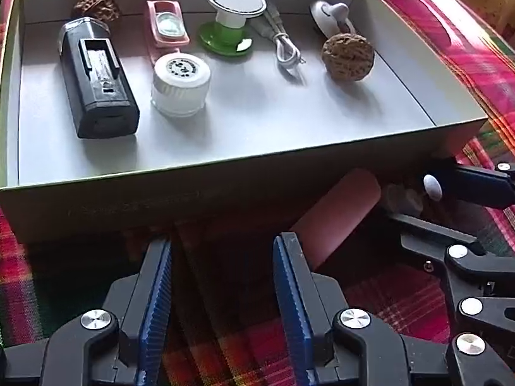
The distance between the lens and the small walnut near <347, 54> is 21.6 cm.
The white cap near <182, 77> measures 2.5 cm across.
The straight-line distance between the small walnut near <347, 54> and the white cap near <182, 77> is 10.3 cm.
